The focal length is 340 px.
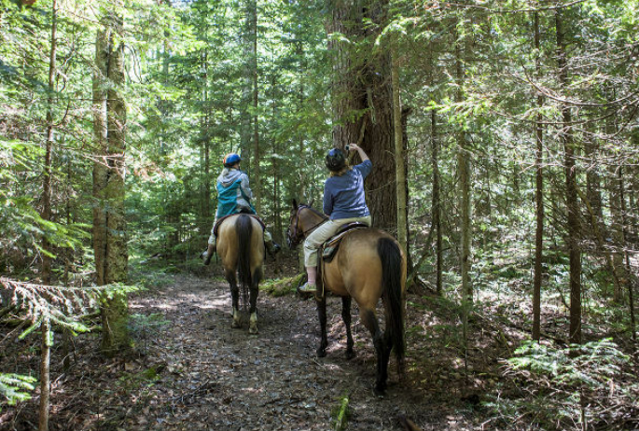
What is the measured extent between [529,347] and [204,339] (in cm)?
535

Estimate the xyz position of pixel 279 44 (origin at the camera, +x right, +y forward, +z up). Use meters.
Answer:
(-1.94, 16.41, 8.29)

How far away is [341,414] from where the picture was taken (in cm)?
388

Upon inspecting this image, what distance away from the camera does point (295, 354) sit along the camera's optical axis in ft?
19.9

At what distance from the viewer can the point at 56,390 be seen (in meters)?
4.00

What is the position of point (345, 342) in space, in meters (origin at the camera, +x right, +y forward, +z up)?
(0.50, 6.42, -2.42)

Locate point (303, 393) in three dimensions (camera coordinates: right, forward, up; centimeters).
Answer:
(-22, 463, -243)

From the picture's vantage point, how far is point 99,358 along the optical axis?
477cm

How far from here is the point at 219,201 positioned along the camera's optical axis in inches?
320

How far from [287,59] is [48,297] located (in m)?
14.6

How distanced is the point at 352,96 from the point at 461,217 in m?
3.21

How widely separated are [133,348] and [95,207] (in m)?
2.14

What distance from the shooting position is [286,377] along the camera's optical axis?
5.09 m

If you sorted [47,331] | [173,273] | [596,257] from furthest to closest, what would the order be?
[173,273] > [596,257] > [47,331]

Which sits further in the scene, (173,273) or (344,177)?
(173,273)

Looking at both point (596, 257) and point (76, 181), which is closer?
point (76, 181)

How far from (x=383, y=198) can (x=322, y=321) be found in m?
2.96

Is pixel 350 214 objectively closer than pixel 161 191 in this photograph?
Yes

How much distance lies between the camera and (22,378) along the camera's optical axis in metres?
2.38

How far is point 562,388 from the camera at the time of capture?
4.25m

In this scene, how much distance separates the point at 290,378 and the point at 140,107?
4.69 m

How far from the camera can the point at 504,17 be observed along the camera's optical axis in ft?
16.9

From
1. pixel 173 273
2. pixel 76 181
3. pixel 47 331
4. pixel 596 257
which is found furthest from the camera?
pixel 173 273
